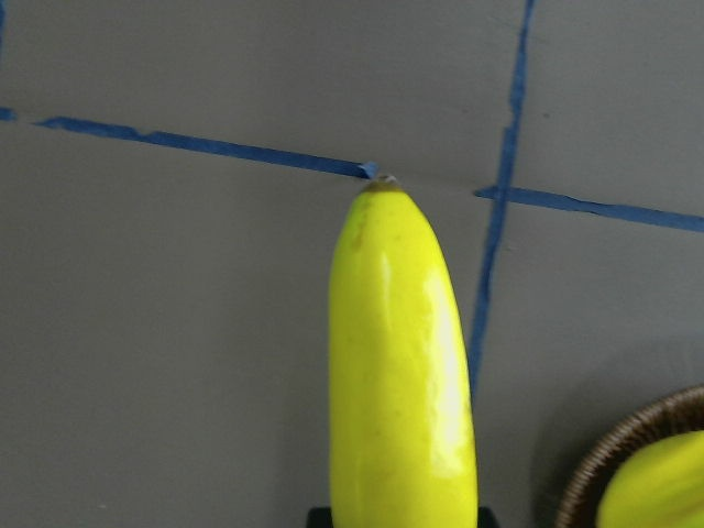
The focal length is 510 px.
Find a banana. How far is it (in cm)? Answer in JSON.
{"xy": [402, 433], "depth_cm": 11.7}
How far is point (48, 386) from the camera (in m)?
0.39
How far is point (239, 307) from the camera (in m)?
0.37
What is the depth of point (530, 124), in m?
0.35
